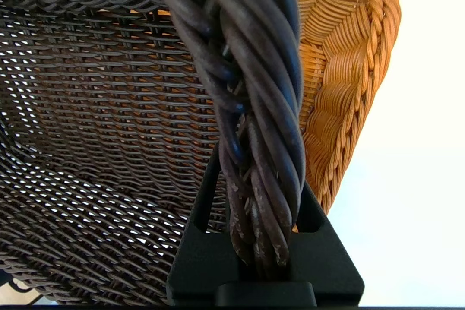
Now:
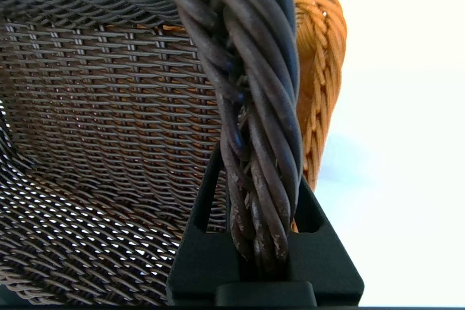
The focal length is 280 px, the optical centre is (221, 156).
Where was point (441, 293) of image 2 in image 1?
[415, 292]
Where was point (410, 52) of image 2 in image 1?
[423, 65]
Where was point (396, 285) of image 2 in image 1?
[376, 281]
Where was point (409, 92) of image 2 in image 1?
[416, 102]
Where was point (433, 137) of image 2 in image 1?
[431, 146]
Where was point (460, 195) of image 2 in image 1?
[446, 202]
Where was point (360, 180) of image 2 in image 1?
[359, 178]
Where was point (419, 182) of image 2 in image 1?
[411, 186]
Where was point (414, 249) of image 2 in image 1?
[398, 249]
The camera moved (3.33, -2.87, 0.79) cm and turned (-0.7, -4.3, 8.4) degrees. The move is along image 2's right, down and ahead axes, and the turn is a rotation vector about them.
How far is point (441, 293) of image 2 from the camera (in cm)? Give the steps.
In image 1: (415, 292)
Lens distortion: small
With the camera's turn undone = (415, 292) rotated by (0.7, 4.3, -8.4) degrees = (466, 263)
Shift in y = 263 - 293 = -30 px
Pixels from centre = 263 - 156 = 107 px
Depth = (focal length * move down - pixels from centre * move ahead) / shift = (280 * (-2.87) - 107 * 0.79) / (-30) = (-803.6 - 84.53) / (-30) = -888.13 / (-30) = 29.6 cm
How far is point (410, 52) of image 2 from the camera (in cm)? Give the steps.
In image 1: (423, 65)
Lens distortion: small
With the camera's turn undone = (423, 65) rotated by (0.7, 4.3, -8.4) degrees = (441, 24)
Shift in x = 441 - 410 = 31 px
Pixels from centre = 441 - 221 = 220 px
Depth = (focal length * move right - pixels from centre * move ahead) / shift = (280 * 3.33 - 220 * 0.79) / 31 = (932.4 - 173.8) / 31 = 758.6 / 31 = 24.5 cm
